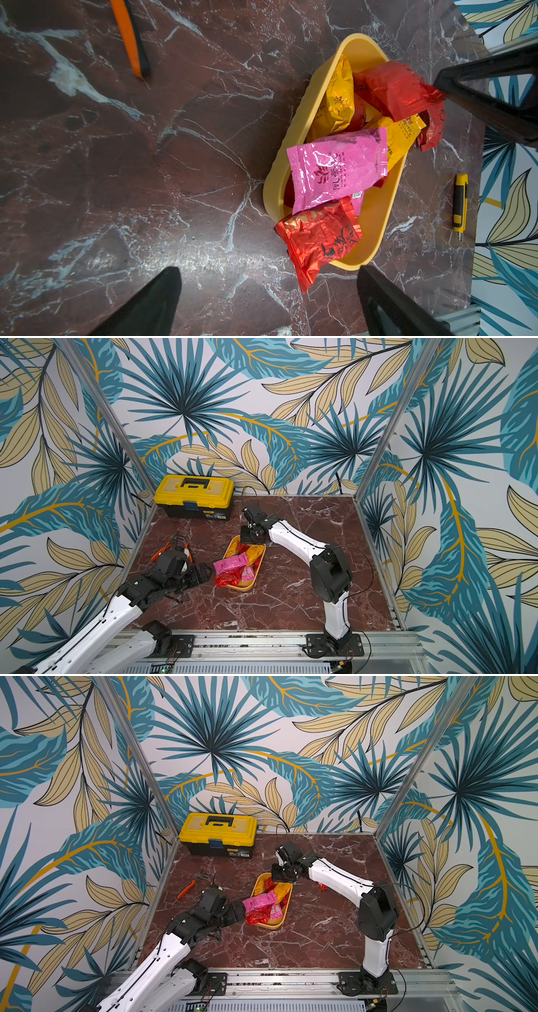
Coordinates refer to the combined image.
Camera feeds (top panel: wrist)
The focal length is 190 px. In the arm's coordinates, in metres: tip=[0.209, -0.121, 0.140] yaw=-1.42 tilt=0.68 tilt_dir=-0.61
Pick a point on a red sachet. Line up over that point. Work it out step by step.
Red sachet: pixel (317, 241)
Spot straight below the gripper: (211, 216)
Gap right in the picture ~ 0.066 m
Gap up in the picture ~ -0.007 m
Picture right, in the arm's axes = (cos(yaw), sin(yaw)) = (cos(-1.42), sin(-1.42)) = (0.150, -0.989)
Picture up, in the arm's axes = (-sin(yaw), cos(yaw)) = (0.989, 0.150)
Move = gap right * picture right + gap up * picture up = 0.066 * (0.150, -0.989) + (-0.007) * (0.989, 0.150) = (0.003, -0.066) m
Goal = tip + move = (0.209, -0.121) + (0.003, -0.066) = (0.212, -0.187) m
Distance to move = sqrt(0.003**2 + (-0.066)**2) = 0.066 m
Lined up before moving (within 0.02 m)? 0.066 >= 0.02, so no
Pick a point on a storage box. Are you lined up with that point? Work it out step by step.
Storage box: pixel (376, 209)
Spot straight below the gripper: (211, 216)
Gap right in the picture ~ 0.206 m
Gap up in the picture ~ -0.002 m
Picture right, in the arm's axes = (cos(yaw), sin(yaw)) = (cos(-1.42), sin(-1.42)) = (0.150, -0.989)
Picture up, in the arm's axes = (-sin(yaw), cos(yaw)) = (0.989, 0.150)
Move = gap right * picture right + gap up * picture up = 0.206 * (0.150, -0.989) + (-0.002) * (0.989, 0.150) = (0.029, -0.204) m
Goal = tip + move = (0.209, -0.121) + (0.029, -0.204) = (0.238, -0.325) m
Distance to move = sqrt(0.029**2 + (-0.204)**2) = 0.206 m
Lined up (within 0.02 m)? 0.206 >= 0.02, so no
